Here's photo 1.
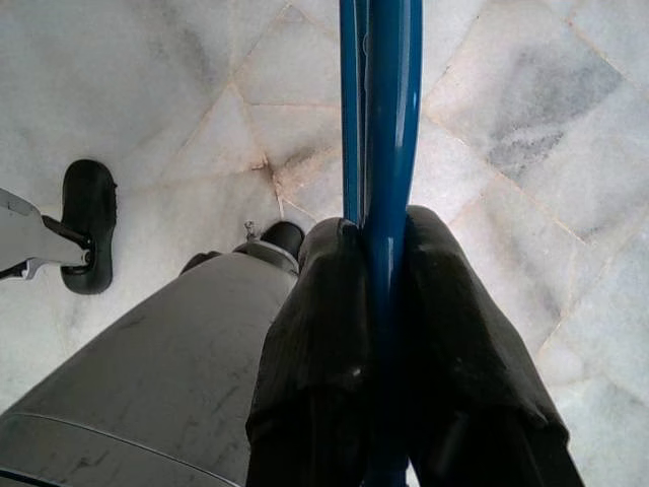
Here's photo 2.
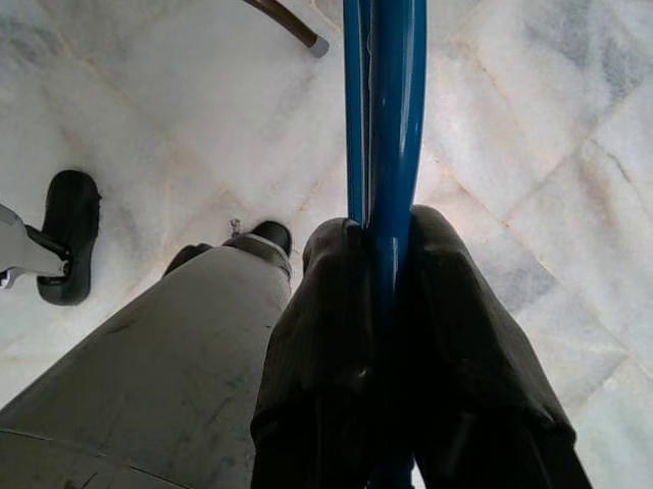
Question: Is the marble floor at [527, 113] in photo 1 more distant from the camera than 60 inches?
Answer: No.

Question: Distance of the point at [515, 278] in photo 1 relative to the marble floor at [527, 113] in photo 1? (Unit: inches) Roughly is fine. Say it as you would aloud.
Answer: Ten inches.

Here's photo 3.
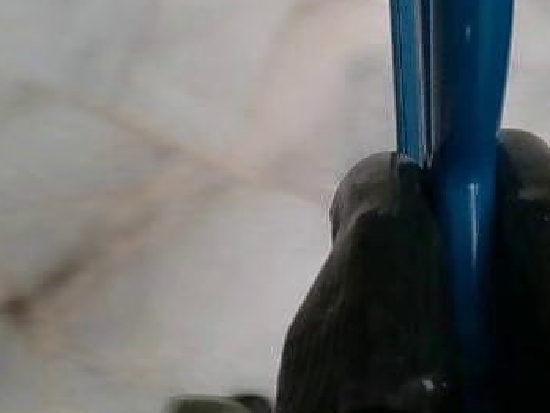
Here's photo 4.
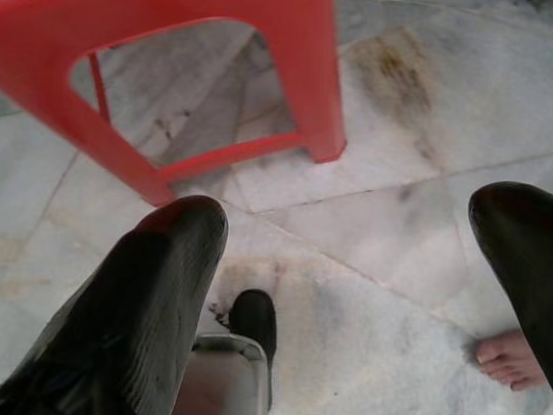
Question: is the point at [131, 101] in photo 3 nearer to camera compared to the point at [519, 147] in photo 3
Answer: No.

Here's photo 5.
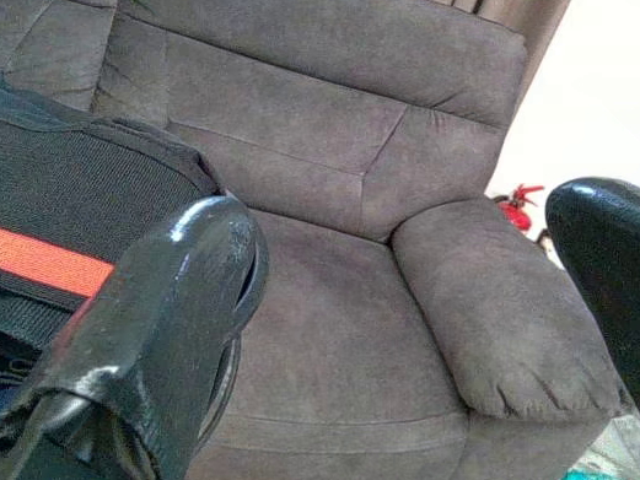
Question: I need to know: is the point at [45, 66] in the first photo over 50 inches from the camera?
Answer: No.

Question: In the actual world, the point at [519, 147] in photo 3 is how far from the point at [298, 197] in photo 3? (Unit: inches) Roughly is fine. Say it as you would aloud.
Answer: Twenty-four inches.

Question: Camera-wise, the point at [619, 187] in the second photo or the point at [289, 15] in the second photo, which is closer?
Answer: The point at [289, 15] in the second photo.

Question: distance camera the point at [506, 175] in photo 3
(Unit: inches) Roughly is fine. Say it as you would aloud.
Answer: Three inches.

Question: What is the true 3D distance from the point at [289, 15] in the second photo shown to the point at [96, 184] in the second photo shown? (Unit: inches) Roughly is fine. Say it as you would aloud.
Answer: Fourteen inches.

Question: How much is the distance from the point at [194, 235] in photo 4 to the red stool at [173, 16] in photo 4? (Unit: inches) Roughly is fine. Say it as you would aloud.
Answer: Nine inches.

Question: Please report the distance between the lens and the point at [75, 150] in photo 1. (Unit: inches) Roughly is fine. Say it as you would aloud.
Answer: Twenty-four inches.

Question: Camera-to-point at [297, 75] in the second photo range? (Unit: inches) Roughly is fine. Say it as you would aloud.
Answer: Twenty-four inches.

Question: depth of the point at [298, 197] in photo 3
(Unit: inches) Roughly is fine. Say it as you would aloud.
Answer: Twenty-seven inches.

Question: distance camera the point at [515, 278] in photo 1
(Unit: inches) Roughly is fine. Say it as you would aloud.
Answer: Twenty-six inches.

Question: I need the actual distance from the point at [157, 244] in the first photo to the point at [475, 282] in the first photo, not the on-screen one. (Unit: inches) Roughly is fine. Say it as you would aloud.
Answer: Twenty-five inches.

